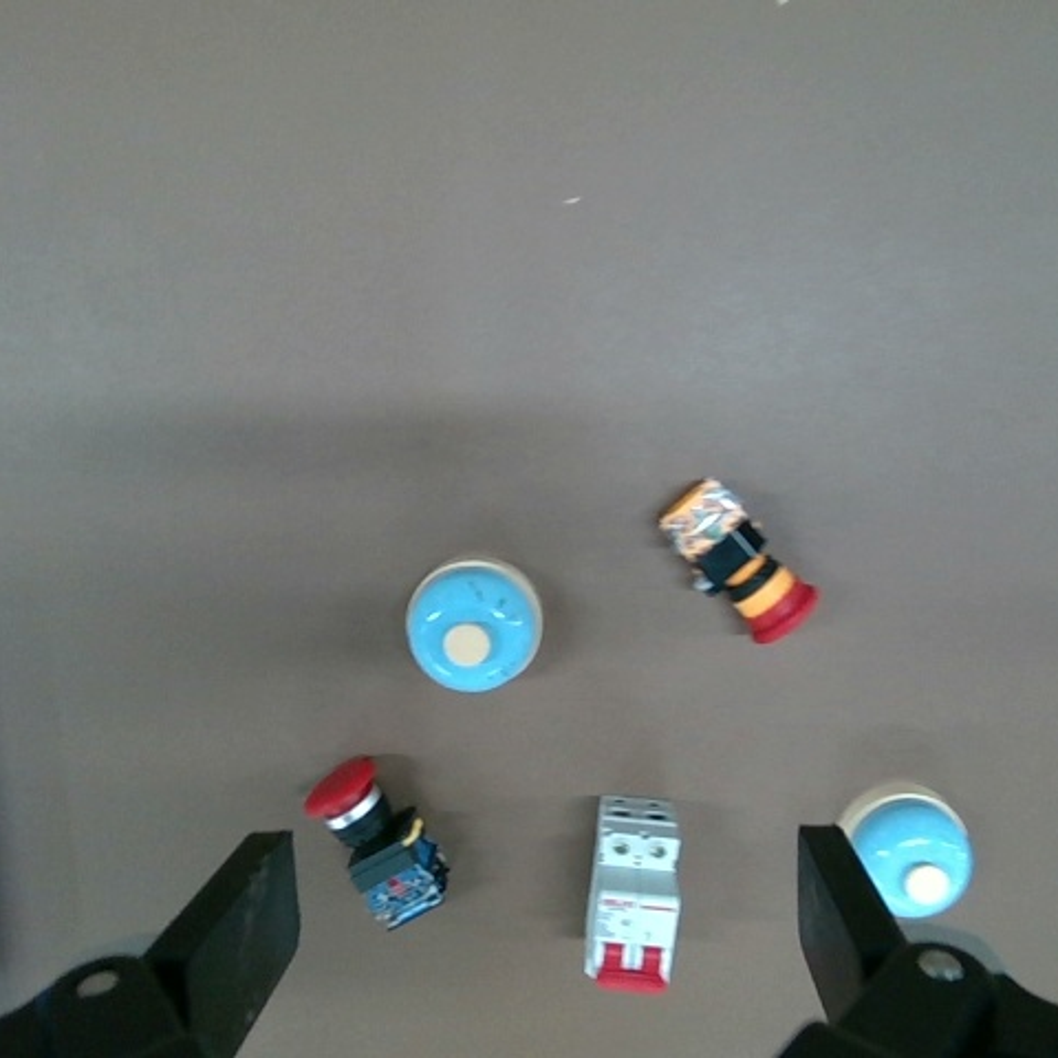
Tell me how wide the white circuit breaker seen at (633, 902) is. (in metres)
Approximately 0.040 metres.
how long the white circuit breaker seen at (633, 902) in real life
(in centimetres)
That's around 8.6 centimetres.
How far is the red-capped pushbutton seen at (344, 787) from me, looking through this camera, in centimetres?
It's roughly 40.5 centimetres from the lens.
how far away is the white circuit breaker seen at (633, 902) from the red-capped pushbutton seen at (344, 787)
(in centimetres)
They're about 14.6 centimetres apart.
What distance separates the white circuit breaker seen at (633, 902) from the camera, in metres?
It's about 0.378 metres away.
